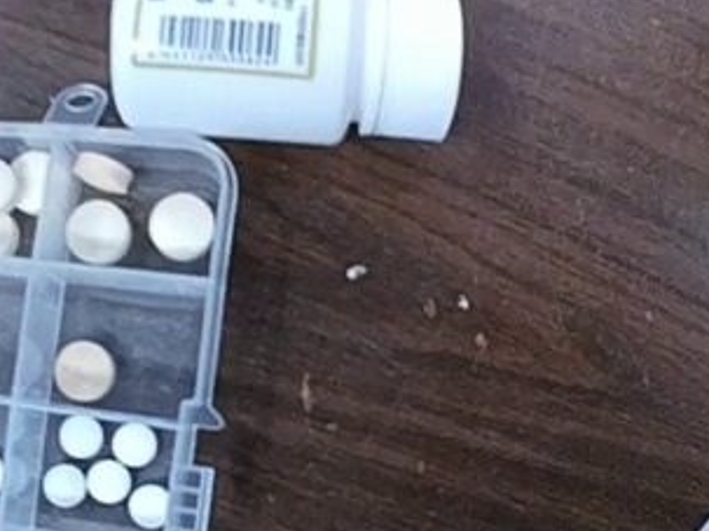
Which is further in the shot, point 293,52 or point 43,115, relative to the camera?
point 43,115

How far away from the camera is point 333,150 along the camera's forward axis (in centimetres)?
15.7

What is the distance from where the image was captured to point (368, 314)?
0.15 meters

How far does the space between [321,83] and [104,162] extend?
45 millimetres

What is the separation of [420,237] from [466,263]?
0.01m

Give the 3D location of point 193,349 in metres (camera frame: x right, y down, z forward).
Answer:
(-0.030, 0.015, 0.143)

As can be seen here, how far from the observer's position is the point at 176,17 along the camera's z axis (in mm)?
123

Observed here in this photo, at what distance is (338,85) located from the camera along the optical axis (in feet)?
0.42

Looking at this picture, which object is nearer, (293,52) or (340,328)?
(293,52)

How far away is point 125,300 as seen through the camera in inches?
5.54

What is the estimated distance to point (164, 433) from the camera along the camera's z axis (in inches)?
5.58

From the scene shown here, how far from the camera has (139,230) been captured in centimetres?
14.7

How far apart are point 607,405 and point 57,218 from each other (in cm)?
11.2

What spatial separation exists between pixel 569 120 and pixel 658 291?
3.9 cm

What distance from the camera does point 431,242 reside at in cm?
15.5

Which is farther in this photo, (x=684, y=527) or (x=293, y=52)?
(x=684, y=527)

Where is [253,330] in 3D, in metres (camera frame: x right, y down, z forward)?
(-0.019, 0.012, 0.149)

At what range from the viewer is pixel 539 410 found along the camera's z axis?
5.95 inches

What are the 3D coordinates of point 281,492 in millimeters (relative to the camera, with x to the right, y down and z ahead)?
(-13, 42, 144)

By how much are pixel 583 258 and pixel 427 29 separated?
57 millimetres

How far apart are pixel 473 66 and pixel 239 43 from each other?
58 mm
